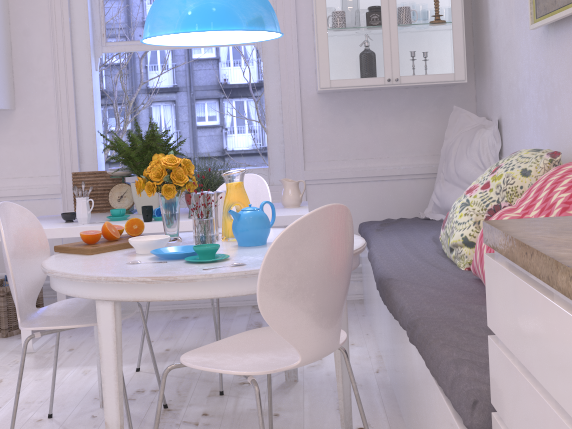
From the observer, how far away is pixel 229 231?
3350 mm

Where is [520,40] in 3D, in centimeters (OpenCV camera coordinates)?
(110, -81, 409)

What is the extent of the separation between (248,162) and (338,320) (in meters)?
6.31

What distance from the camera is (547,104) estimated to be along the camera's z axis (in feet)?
12.2

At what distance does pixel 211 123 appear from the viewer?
28.2 ft

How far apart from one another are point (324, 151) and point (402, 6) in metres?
0.99

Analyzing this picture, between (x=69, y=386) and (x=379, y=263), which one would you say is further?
(x=69, y=386)

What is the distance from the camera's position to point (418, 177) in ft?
17.3

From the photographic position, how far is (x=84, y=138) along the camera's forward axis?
5.32 metres

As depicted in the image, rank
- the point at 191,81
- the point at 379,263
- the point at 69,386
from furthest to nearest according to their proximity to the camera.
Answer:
the point at 191,81, the point at 69,386, the point at 379,263

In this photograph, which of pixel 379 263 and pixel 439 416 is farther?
pixel 379 263

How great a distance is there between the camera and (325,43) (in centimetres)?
481

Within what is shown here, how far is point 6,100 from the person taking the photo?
5125 mm

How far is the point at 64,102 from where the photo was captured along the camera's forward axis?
17.3 feet

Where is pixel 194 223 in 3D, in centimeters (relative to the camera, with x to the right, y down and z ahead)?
(-33, 3, 319)

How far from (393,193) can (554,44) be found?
188cm

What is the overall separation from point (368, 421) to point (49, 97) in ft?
10.0

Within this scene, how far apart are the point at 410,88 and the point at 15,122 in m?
2.36

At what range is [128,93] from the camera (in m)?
8.58

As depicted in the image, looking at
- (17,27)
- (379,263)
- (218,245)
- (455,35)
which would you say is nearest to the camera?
(218,245)

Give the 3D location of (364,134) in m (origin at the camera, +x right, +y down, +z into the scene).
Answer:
(0.47, -0.48, 5.25)

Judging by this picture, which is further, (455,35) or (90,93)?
(90,93)

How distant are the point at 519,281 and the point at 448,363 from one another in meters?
0.66
